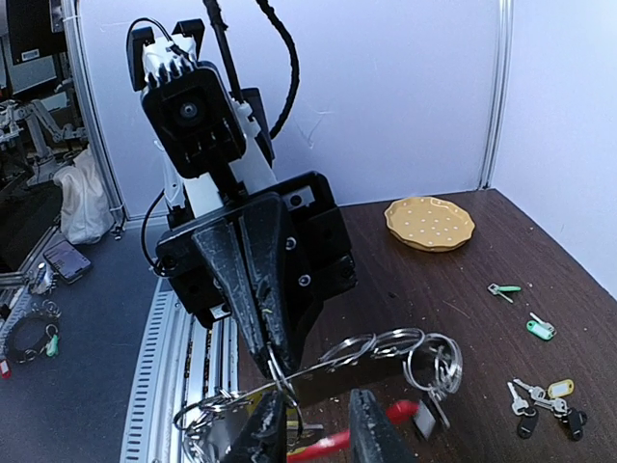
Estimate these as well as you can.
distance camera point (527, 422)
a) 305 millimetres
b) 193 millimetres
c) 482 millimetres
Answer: a)
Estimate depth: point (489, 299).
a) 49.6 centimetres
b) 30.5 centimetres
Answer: a)
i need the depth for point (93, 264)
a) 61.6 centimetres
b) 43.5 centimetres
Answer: a)
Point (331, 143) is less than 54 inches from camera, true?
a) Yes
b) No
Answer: a)
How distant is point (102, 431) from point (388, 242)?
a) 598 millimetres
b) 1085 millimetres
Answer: a)
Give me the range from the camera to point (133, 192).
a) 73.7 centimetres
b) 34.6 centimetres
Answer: a)
